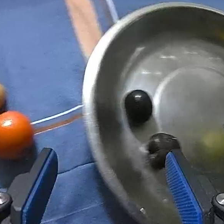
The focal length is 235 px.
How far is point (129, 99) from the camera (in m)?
0.183
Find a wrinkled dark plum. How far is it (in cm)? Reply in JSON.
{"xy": [160, 147], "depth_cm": 17.1}
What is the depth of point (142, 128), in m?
0.195
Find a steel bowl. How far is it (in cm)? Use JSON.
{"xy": [105, 67], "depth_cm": 18.7}
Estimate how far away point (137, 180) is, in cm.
16.6
